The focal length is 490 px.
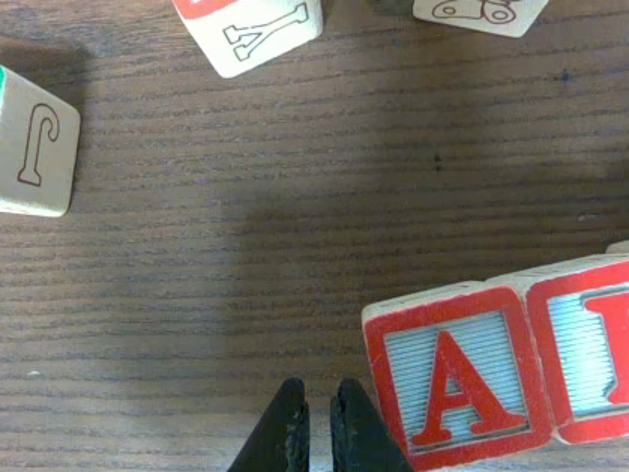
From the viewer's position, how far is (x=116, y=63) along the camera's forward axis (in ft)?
0.43

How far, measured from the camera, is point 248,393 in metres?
0.12

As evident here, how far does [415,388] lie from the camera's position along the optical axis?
9.0 centimetres

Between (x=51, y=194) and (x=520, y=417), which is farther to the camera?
(x=51, y=194)

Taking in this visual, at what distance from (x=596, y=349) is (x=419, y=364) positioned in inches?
1.26

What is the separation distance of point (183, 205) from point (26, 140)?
1.50 inches

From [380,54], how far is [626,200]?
71 millimetres

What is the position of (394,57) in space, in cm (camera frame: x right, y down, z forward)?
(2.0, -4.6, 12.5)

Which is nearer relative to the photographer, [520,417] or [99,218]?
[520,417]

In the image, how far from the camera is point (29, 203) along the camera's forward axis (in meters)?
0.11

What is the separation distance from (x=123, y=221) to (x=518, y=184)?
0.10 metres

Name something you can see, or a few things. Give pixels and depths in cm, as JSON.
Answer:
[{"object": "block", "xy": [455, 378], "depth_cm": 8.9}]

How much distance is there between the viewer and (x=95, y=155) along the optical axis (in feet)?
0.42

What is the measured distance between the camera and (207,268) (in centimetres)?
12.5

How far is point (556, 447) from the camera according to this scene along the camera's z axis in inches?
4.55

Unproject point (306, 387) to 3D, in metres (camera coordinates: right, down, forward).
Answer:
(-0.002, 0.037, 0.121)

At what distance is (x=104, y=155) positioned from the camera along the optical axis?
12.9 cm

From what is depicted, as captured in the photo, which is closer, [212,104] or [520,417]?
[520,417]
